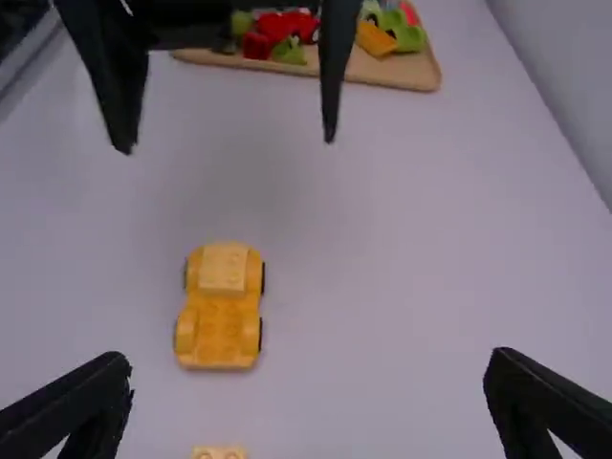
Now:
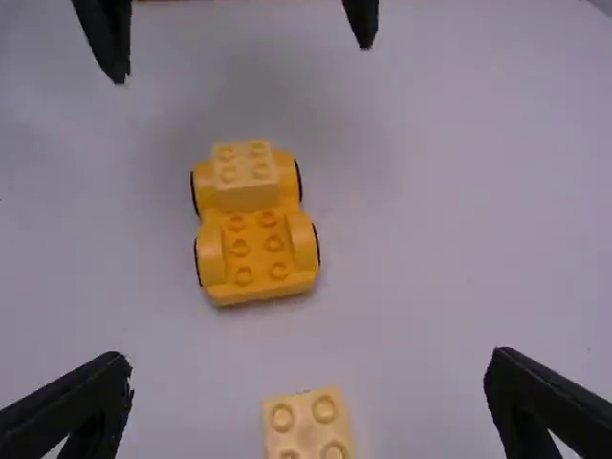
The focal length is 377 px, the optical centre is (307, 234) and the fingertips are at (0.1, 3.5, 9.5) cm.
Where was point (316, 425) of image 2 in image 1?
out of view
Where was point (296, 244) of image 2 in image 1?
[245, 335]
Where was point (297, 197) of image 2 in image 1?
[259, 294]
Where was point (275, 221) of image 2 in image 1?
[237, 313]
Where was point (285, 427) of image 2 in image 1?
out of view
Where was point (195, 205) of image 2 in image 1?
[184, 284]
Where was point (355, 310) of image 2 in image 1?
[278, 390]
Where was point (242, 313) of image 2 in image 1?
[200, 377]
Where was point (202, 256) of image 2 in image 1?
[179, 330]
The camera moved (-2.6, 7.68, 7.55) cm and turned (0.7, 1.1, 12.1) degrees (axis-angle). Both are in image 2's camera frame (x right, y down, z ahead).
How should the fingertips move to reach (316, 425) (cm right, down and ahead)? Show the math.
Same point in image 1: out of view, so can't triangulate
Depth by eye ~ 13.7 cm
Right of the camera = (x - centre x) * depth / focal length = (316 - 307) * 13.7 / 377 = 0.3 cm
Down from the camera = (y - centre y) * depth / focal length = (425 - 234) * 13.7 / 377 = 6.9 cm
Offset = (right, down, depth) - fingertips = (0.3, 6.9, 13.7) - (0.1, 3.5, 9.5) = (0.2, 3.4, 4.2) cm
Would closing now pinch that exact spot? no
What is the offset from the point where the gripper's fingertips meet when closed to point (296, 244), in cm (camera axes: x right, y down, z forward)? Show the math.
Same point in image 1: (245, 335)
Lens distortion: small
Without the rotation = (245, 335) rotated by (-0.7, -1.1, -12.1) degrees = (261, 352)
Shift in y = 352 - 244 = 108 px
Pixels from centre = 352 - 234 = 118 px
Depth = (focal length * move down - pixels from centre * move ahead) / shift = (377 * 7.68 - 118 * 7.55) / 108 = (2895.36 - 890.9) / 108 = 2004.46 / 108 = 18.6 cm
Right of the camera = (x - centre x) * depth / focal length = (296 - 307) * 18.6 / 377 = -0.5 cm
Down from the camera = (y - centre y) * depth / focal length = (244 - 234) * 18.6 / 377 = 0.5 cm
Offset = (right, down, depth) - fingertips = (-0.5, 0.5, 18.6) - (0.1, 3.5, 9.5) = (-0.6, -3.0, 9.1) cm
Would closing now pinch that exact spot? no
